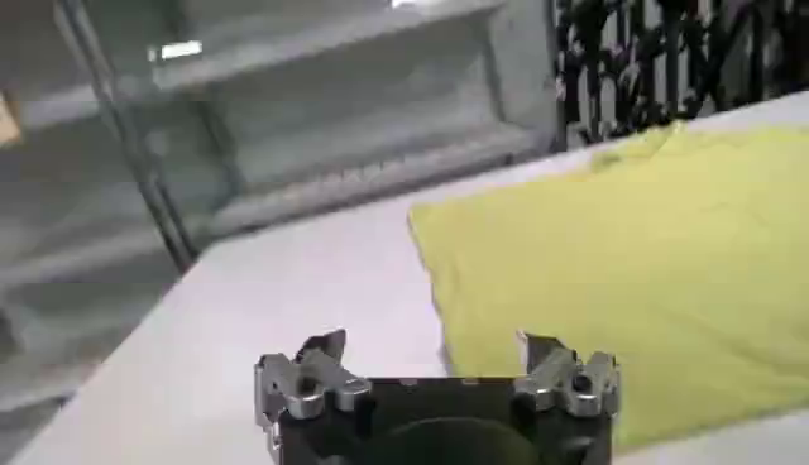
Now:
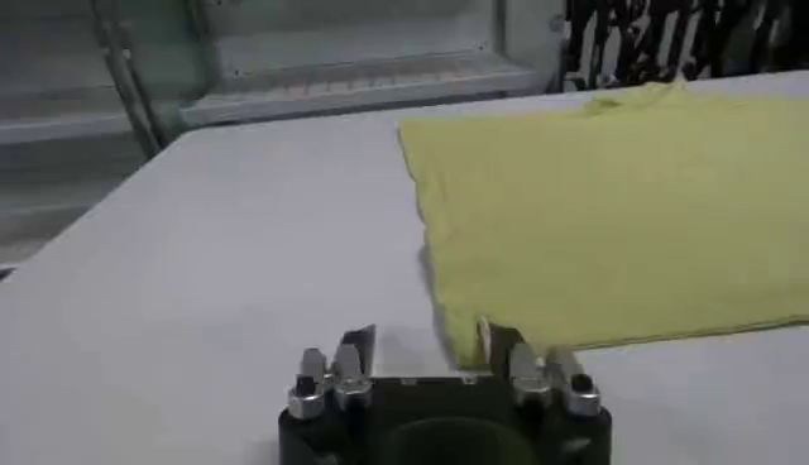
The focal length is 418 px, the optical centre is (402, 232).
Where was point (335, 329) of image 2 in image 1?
hidden
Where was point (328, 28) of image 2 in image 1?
[335, 124]
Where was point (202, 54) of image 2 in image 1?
[224, 166]
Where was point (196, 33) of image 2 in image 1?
[217, 148]
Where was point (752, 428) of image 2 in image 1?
out of view
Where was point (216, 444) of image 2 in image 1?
out of view
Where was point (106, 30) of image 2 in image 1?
[137, 163]
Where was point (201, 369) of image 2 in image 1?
out of view
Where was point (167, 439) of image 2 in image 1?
out of view
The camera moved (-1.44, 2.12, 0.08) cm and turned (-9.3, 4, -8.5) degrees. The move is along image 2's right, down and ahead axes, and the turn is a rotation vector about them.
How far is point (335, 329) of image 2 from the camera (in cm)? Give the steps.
Same point in image 1: hidden, so can't triangulate
Depth by eye ≈ 27.3 cm
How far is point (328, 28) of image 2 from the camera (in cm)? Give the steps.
Same point in image 1: (335, 124)
Lens distortion: small
Corrected for the turn = (335, 124) rotated by (9.3, -4, 8.5) degrees = (323, 34)
Shift in y = 34 - 28 = 6 px, too small to triangulate
Depth by eye ≈ 127.3 cm
